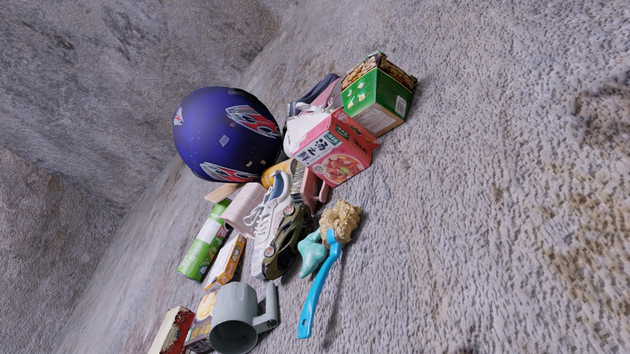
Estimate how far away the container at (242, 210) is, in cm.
107.3
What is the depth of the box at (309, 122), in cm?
95.2
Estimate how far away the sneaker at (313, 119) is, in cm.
105.2
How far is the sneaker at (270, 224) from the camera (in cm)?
93.2
